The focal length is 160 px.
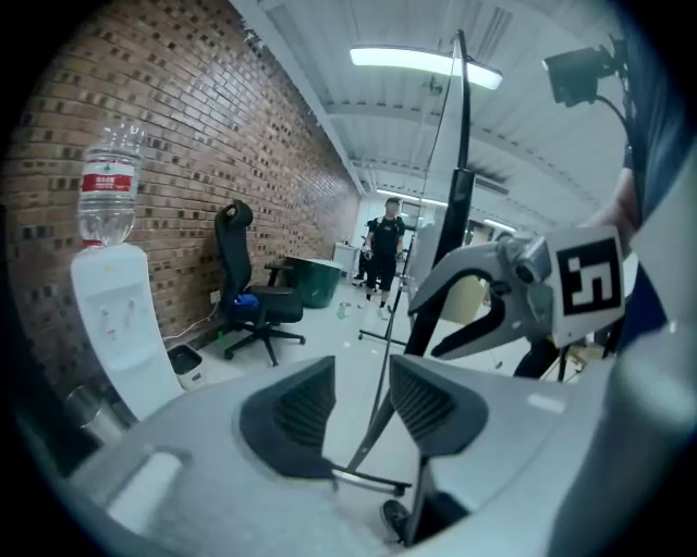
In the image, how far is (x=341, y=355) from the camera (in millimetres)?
1236

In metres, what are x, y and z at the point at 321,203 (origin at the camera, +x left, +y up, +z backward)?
(0.447, 1.111, -2.291)

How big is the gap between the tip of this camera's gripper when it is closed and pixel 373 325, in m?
1.783

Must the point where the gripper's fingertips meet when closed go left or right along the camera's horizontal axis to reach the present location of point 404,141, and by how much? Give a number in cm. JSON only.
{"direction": "right", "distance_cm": 81.1}

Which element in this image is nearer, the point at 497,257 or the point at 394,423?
the point at 497,257

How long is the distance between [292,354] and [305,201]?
167.3cm

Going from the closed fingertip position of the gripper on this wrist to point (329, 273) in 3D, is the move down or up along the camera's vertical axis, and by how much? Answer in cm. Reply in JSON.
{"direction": "up", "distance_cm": 10.7}

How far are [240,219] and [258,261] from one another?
0.618m

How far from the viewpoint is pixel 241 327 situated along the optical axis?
116.0 centimetres

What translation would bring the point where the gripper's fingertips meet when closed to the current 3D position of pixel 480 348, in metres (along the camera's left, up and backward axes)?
(-0.128, -0.021, -0.029)

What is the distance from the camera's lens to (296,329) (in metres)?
1.425

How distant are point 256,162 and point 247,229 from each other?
0.519 metres

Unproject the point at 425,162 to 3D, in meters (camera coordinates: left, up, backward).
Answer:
(-1.337, 2.123, -2.483)

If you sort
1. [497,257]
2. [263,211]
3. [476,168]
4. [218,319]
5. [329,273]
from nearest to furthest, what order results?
[497,257] → [218,319] → [263,211] → [329,273] → [476,168]

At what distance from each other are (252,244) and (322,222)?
145.2cm

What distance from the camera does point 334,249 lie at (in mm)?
3448

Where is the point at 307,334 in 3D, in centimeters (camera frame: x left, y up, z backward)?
(39.4, -50.0, -138.9)

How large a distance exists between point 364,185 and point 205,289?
4.015 m

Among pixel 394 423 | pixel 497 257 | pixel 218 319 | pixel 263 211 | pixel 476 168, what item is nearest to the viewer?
pixel 497 257

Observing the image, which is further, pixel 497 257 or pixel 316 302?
pixel 316 302

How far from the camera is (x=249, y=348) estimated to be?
1.030m

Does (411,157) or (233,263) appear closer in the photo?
(233,263)

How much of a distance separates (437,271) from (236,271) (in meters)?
1.016

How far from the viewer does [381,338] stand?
60.60 inches

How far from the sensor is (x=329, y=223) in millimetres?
2767

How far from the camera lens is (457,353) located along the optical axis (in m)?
0.150

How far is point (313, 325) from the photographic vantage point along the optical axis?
154.7 cm
